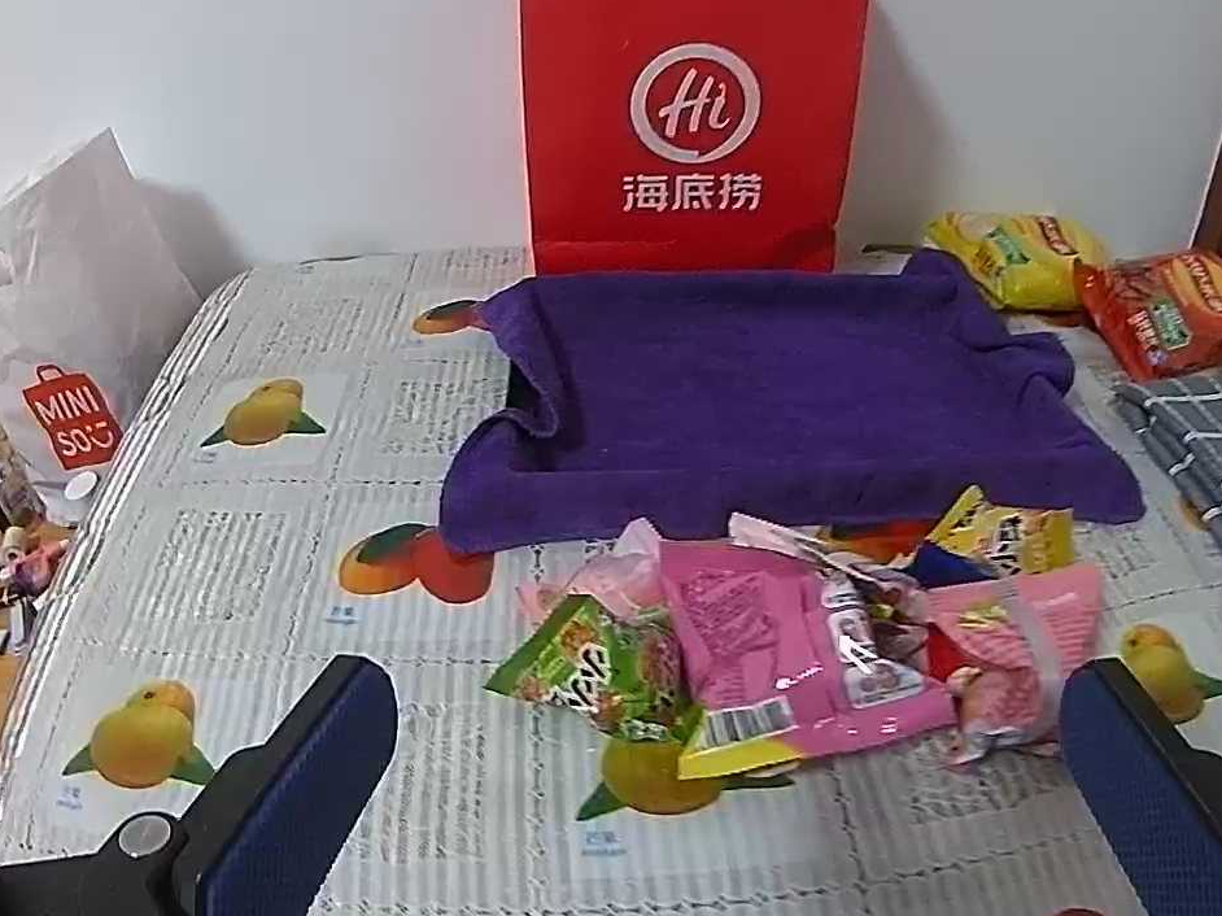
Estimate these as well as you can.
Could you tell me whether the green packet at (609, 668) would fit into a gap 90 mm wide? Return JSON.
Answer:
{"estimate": true}
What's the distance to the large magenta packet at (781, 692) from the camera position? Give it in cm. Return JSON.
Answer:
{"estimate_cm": 28.4}
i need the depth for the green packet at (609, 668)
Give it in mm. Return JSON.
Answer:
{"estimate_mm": 294}
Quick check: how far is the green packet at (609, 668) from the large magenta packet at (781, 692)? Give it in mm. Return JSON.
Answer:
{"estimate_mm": 66}
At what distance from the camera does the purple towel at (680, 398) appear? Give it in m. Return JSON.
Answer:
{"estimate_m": 0.492}
